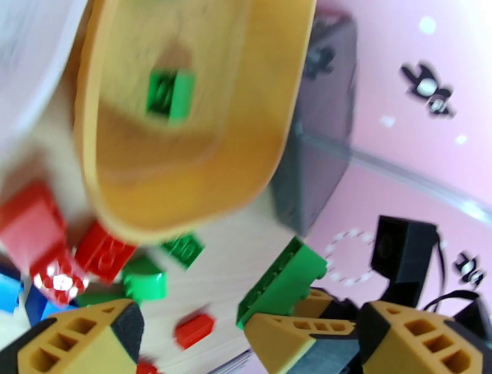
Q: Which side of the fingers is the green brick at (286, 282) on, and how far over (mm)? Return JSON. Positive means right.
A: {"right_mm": 20}
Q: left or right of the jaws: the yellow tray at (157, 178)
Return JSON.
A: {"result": "left"}
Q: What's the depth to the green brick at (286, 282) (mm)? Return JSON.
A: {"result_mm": 141}
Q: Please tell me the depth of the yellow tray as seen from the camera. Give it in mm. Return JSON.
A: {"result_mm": 191}
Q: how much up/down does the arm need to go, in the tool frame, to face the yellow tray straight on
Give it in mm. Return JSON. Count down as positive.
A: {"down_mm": -6}
